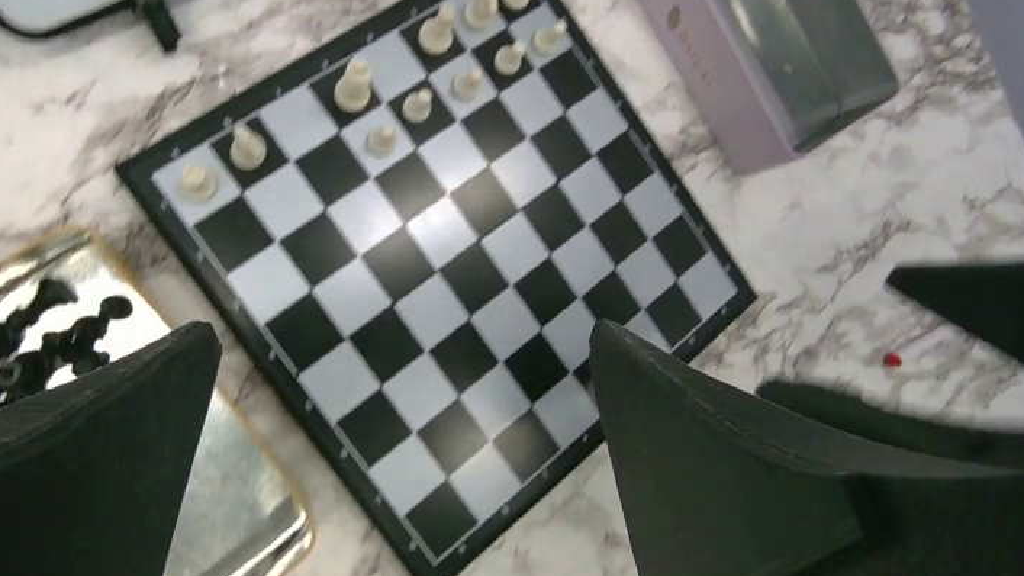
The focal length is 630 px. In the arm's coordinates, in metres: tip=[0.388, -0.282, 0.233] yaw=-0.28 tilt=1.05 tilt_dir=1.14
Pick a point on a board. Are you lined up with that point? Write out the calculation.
Board: pixel (448, 232)
Spot straight below the gripper: (321, 348)
Gap right in the image ≈ 0.070 m
Gap up in the image ≈ 0.066 m
Image right, in the arm's axes = (cos(yaw), sin(yaw)) = (cos(-0.28), sin(-0.28)) = (0.961, -0.276)
Image up, in the arm's axes = (-sin(yaw), cos(yaw)) = (0.276, 0.961)
Move = gap right × image right + gap up × image up = 0.070 × (0.961, -0.276) + 0.066 × (0.276, 0.961) = (0.085, 0.044) m
Goal = tip + move = (0.388, -0.282) + (0.085, 0.044) = (0.473, -0.238) m
Distance to move = √(0.085² + 0.044²) = 0.096 m
Lined up (within 0.02 m)? 0.096 ≥ 0.02, so no
